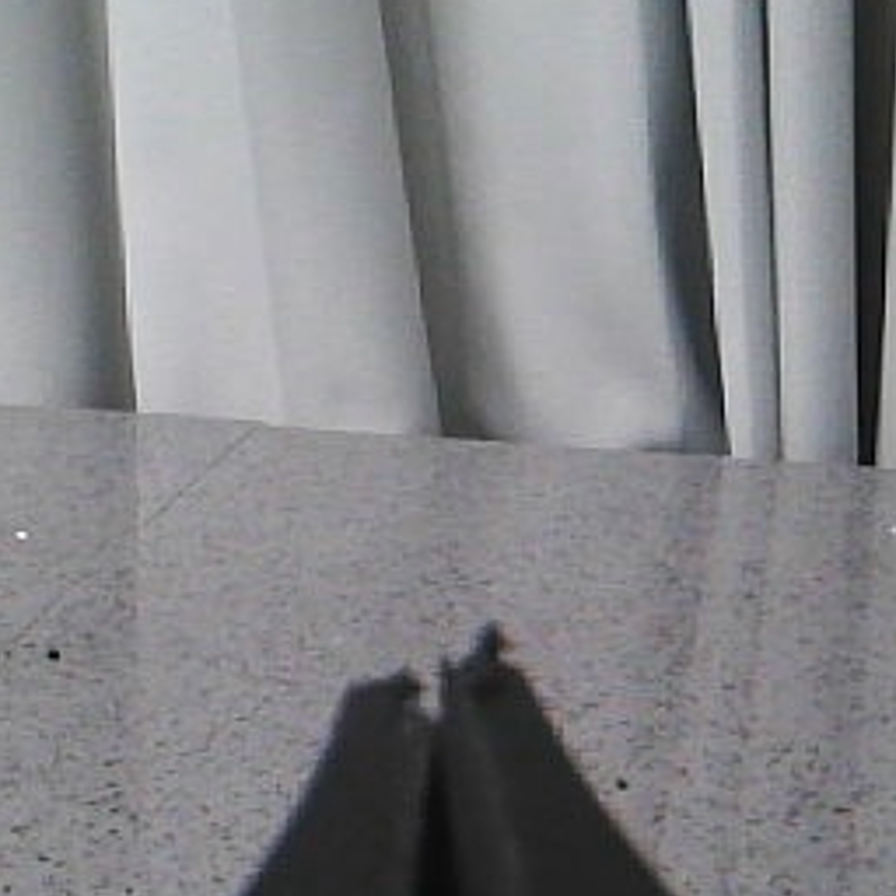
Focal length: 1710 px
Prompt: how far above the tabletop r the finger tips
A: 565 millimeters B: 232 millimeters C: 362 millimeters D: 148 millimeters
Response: D

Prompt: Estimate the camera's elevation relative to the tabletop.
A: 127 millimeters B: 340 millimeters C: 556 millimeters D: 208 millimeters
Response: D

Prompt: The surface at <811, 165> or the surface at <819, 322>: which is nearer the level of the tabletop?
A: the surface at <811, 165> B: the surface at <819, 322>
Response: B

